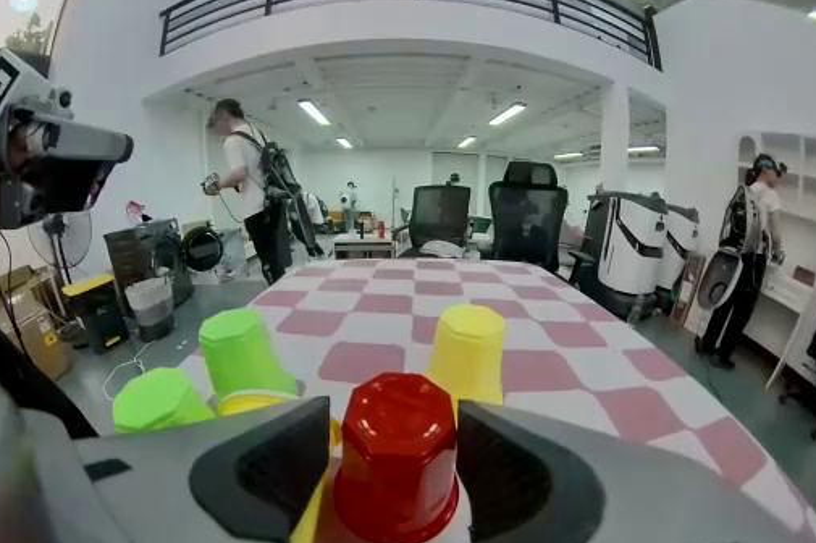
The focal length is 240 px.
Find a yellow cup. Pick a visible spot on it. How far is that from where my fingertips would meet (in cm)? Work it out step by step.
Where the fingertips would meet: pixel (378, 397), depth ≈ 10.7 cm
Yellow cup: pixel (466, 367), depth ≈ 15.5 cm
Forward = object depth - fingertip depth = 15.5 - 10.7 = 4.8 cm
Right of the fingertips ≈ 5.6 cm
Down from the fingertips ≈ 0.4 cm
Total distance = √(forward² + right² + down²) = √(4.8² + 5.6² + 0.4²) = 7.4 cm
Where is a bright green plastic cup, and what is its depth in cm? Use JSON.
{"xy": [181, 408], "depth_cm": 9.0}
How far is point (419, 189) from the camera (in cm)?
200.4
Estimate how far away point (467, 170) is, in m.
4.966
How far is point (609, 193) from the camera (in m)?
1.677
